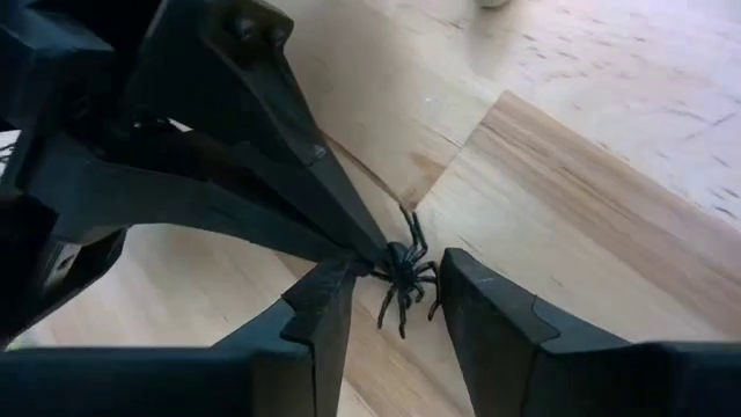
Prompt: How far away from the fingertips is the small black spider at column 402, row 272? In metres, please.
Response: 0.002 metres

